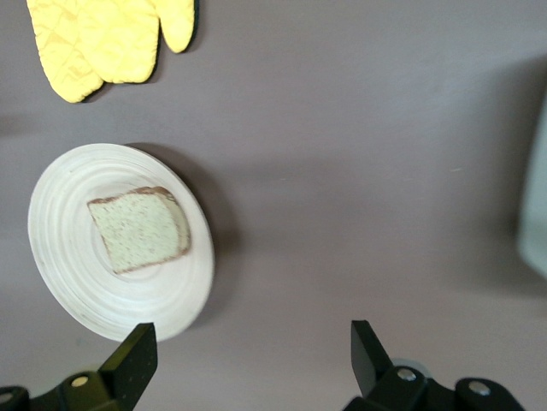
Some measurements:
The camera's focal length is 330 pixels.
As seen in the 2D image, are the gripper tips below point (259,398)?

No.

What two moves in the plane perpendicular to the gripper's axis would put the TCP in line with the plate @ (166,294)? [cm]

The gripper should go 14.8 centimetres to the left and 10.7 centimetres down.

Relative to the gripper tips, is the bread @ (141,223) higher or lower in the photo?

The bread @ (141,223) is higher in the photo.

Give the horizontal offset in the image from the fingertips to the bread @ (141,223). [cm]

Close to 17.2 centimetres to the left.

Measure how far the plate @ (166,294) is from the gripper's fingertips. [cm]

36.4 centimetres in a straight line.

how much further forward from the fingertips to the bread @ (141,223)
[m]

Approximately 0.296 metres.

